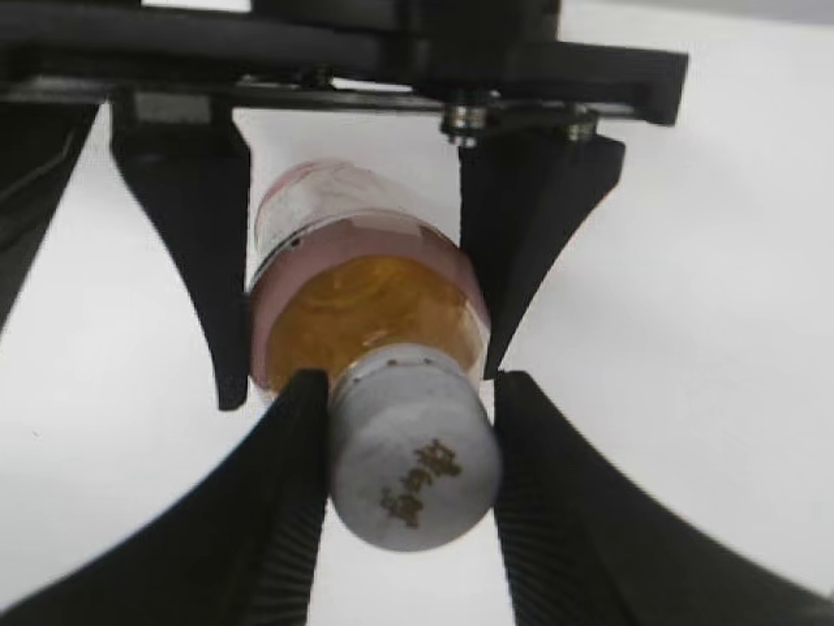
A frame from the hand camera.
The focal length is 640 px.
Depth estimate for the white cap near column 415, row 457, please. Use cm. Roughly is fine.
Approx. 10 centimeters
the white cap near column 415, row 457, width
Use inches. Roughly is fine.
Approx. 1 inch
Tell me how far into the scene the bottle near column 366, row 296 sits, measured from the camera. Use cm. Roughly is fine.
Approx. 14 centimeters
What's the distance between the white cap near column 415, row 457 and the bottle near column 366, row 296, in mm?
Approx. 46 millimeters
